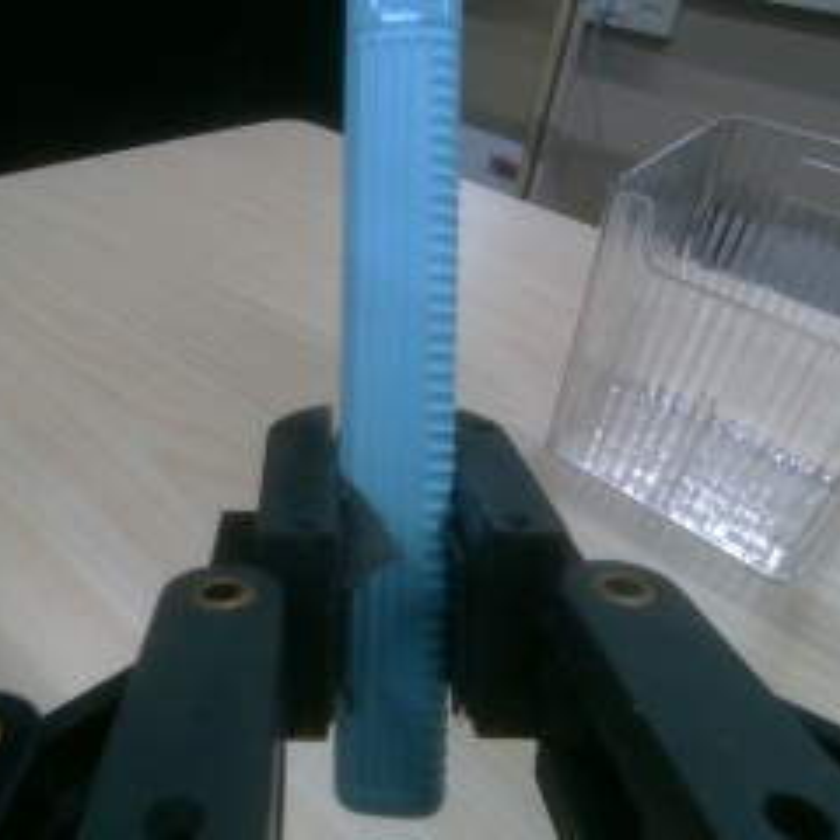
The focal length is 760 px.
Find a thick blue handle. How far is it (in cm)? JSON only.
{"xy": [400, 316], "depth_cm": 7.9}
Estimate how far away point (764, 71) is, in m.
1.290
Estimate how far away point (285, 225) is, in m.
0.450
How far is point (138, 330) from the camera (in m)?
0.346
